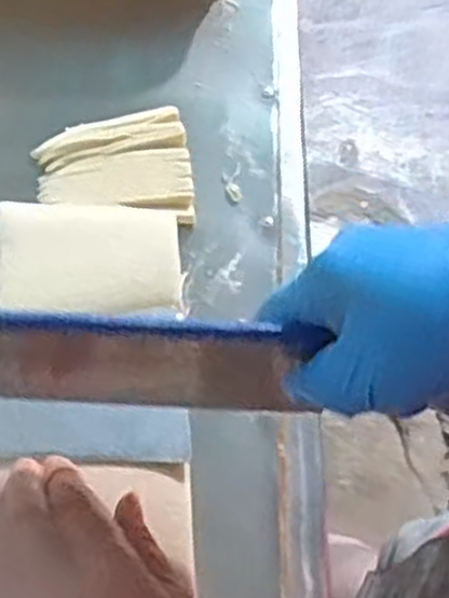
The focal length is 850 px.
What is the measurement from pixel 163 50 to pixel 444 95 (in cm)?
124.8

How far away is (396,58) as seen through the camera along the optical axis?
1.839m

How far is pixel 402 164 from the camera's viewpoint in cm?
170.1

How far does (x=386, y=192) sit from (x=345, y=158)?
10.4 cm

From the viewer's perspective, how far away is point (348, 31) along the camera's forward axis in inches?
73.12

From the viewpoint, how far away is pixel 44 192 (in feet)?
1.972

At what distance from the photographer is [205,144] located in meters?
0.627

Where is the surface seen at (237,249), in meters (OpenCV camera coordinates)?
(0.009, -0.035, 0.591)

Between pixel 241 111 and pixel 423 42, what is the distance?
4.449 ft

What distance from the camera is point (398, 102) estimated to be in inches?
70.03

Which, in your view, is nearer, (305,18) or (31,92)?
(31,92)

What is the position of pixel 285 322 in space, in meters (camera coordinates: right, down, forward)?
(0.023, 0.008, 0.334)

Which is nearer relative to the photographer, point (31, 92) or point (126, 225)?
point (126, 225)

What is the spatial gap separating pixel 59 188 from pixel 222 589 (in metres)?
0.285

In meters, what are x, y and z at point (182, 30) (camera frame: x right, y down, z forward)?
(-0.033, -0.220, 0.678)

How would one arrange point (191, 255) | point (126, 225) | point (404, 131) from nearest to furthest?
point (126, 225)
point (191, 255)
point (404, 131)

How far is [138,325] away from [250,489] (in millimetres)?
242

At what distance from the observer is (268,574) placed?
50.8 centimetres

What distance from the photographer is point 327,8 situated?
6.141 ft

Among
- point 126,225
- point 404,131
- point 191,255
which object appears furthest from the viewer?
point 404,131

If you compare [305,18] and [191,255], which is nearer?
[191,255]

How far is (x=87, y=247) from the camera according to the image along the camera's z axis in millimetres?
485

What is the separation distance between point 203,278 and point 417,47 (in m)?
1.449
